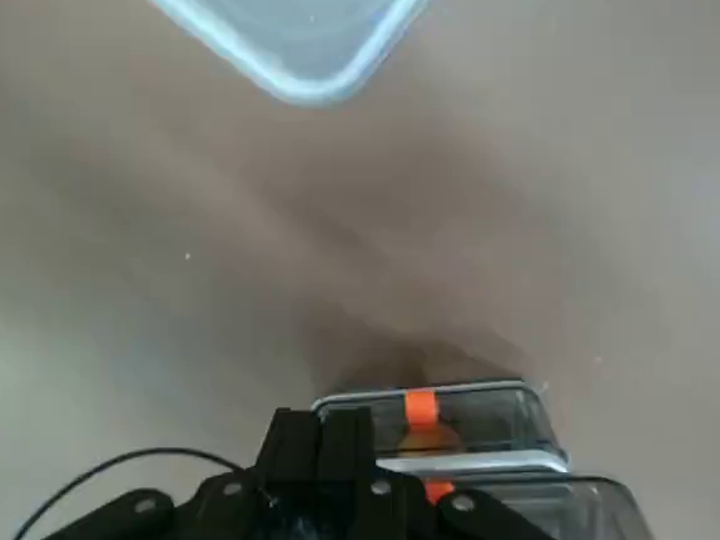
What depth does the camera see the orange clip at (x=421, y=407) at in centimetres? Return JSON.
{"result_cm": 24.2}
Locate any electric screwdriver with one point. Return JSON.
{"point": null}
